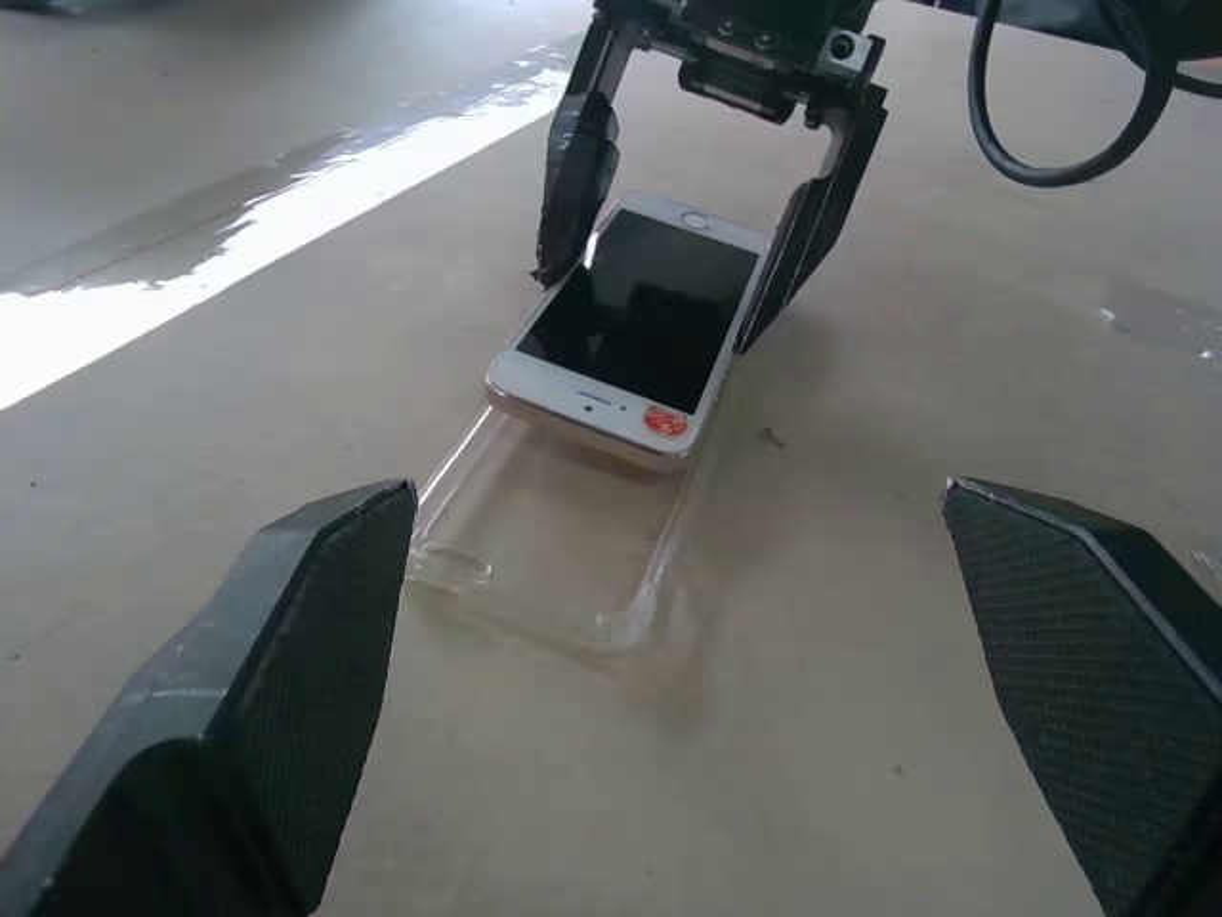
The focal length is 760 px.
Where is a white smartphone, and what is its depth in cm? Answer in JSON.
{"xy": [617, 363], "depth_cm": 20.5}
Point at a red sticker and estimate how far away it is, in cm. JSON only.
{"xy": [663, 421], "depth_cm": 19.3}
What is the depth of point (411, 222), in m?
0.27
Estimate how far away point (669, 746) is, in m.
0.14
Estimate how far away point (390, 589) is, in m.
0.09
